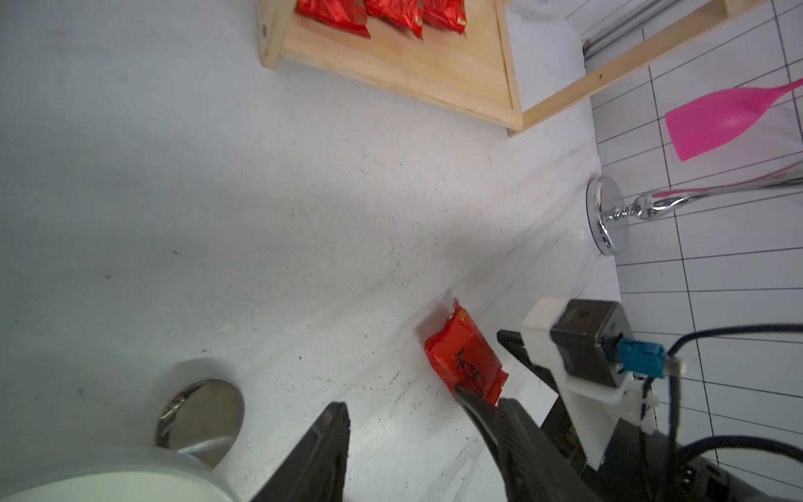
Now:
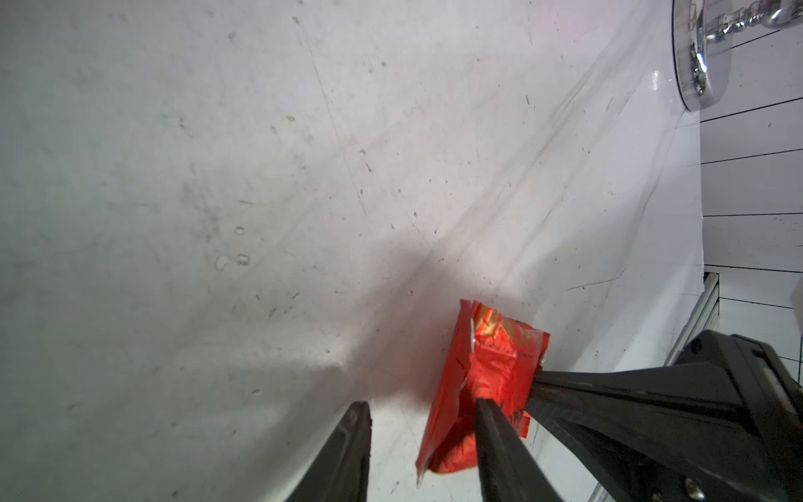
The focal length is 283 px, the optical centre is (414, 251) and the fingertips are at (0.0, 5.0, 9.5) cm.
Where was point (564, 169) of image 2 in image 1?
[519, 267]
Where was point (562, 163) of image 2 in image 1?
[518, 264]
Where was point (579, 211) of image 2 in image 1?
[527, 291]
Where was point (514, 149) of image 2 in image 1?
[491, 252]
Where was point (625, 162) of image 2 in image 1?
[557, 273]
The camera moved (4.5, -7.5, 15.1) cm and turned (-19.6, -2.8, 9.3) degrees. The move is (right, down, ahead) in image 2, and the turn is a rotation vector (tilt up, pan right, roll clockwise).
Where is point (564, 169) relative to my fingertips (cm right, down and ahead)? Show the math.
Match in image 1: (519, 267)
Lens distortion: small
With the camera's turn undone = (519, 267) rotated by (19.6, 2.8, -9.3) degrees = (534, 147)
Parallax in x = 534 - 564 = -30 px
Pixels from centre = 534 - 414 = 120 px
Depth = (focal length * move right - pixels from centre * move ahead) / parallax = (283 * 4.5 - 120 * 15.1) / (-30) = (1273.5 - 1812) / (-30) = -538.5 / (-30) = 17.9 cm
Right of the camera: about 9.5 cm
Down from the camera: about -4.9 cm
Offset = (right, down, depth) - fingertips = (9.5, -4.9, 17.9) - (0.0, 5.0, 9.5) = (9.5, -9.9, 8.4) cm
Between the fingers? no
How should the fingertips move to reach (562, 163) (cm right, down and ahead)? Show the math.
Match in image 1: (518, 264)
Lens distortion: small
With the camera's turn undone = (518, 264) rotated by (19.6, 2.8, -9.3) degrees = (533, 144)
Parallax in x = 533 - 562 = -29 px
Pixels from centre = 533 - 414 = 119 px
Depth = (focal length * move right - pixels from centre * move ahead) / parallax = (283 * 4.5 - 119 * 15.1) / (-29) = (1273.5 - 1796.9) / (-29) = -523.4 / (-29) = 18.0 cm
Right of the camera: about 9.4 cm
Down from the camera: about -5.3 cm
Offset = (right, down, depth) - fingertips = (9.4, -5.3, 18.0) - (0.0, 5.0, 9.5) = (9.4, -10.3, 8.5) cm
Between the fingers? no
